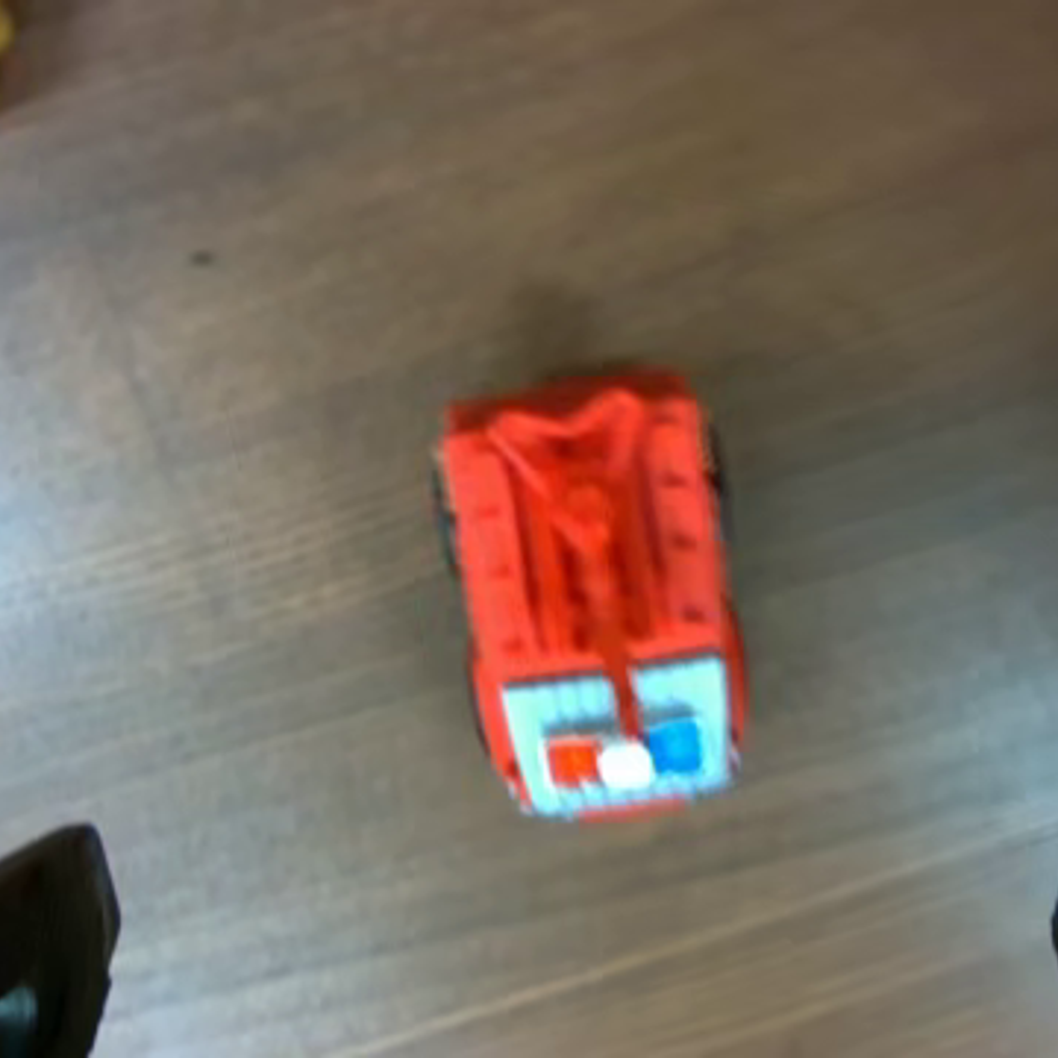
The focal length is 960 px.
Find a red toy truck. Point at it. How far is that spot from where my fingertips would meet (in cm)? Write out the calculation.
Where the fingertips would meet: pixel (591, 875), depth ≈ 9.5 cm
Red toy truck: pixel (580, 459), depth ≈ 15.8 cm
Ahead = object depth - fingertip depth = 15.8 - 9.5 = 6.3 cm
Right of the fingertips ≈ -0.2 cm
Down from the fingertips ≈ -4.6 cm
Straight-line distance = √(ahead² + right² + down²) = √(6.3² + (-0.2)² + (-4.6)²) = 7.8 cm
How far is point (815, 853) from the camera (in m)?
0.257
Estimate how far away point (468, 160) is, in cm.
21.6
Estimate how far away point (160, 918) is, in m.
0.253
